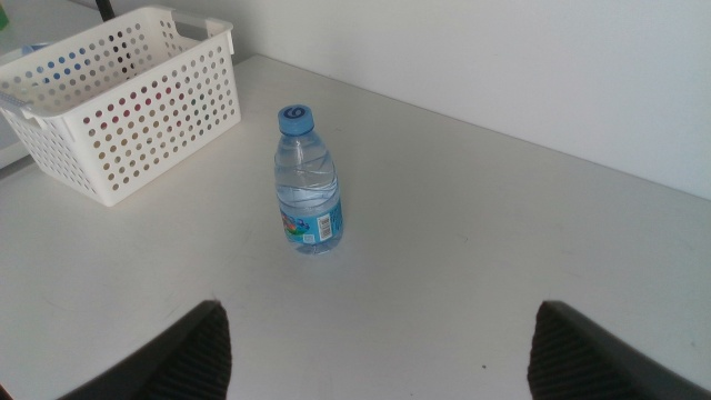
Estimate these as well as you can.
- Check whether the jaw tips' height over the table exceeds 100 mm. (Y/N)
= Y
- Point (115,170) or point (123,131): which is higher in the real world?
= point (123,131)
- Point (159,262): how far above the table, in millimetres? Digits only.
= 0
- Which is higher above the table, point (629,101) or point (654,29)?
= point (654,29)
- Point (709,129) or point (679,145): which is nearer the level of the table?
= point (679,145)
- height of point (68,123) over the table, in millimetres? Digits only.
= 136
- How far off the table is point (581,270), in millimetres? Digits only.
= 0
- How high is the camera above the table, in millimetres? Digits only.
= 385
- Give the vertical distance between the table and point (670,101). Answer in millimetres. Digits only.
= 97
